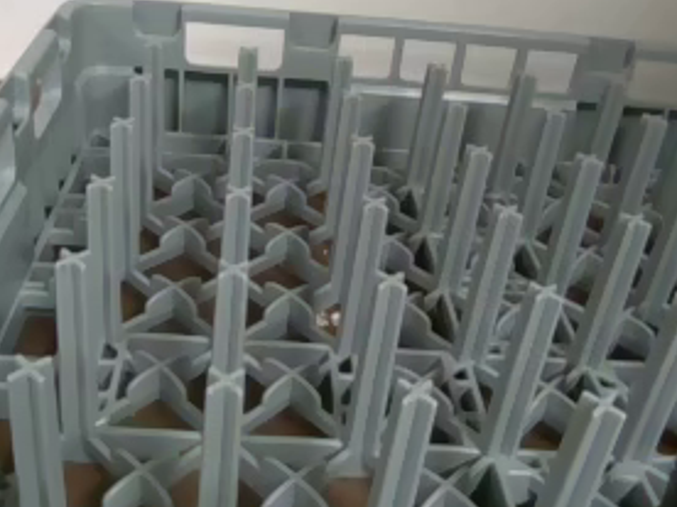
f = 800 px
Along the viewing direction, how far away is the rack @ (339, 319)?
36.2 cm from the camera.
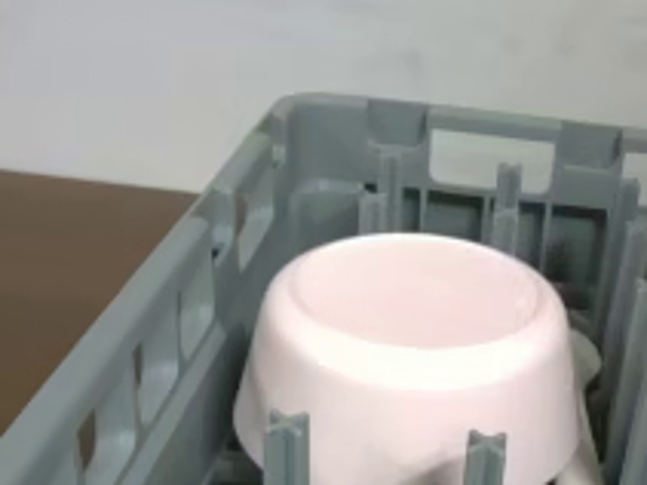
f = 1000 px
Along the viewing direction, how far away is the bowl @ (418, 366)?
30.0 cm from the camera.
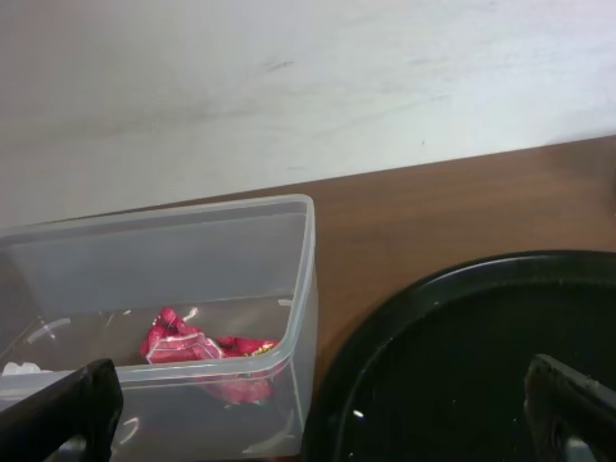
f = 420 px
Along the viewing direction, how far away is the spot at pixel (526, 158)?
56.9 cm from the camera.
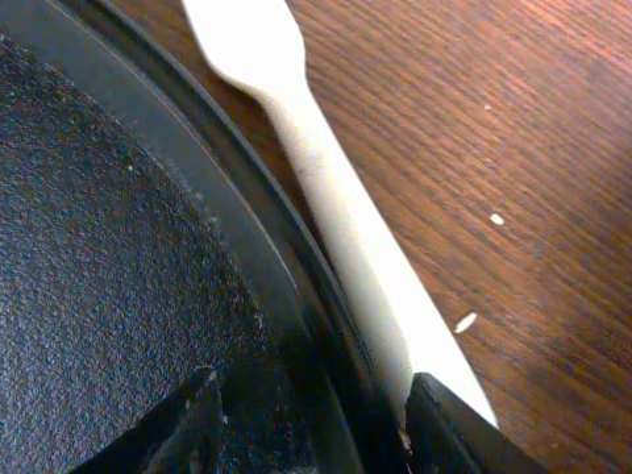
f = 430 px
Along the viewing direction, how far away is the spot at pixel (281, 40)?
11.6 cm from the camera.
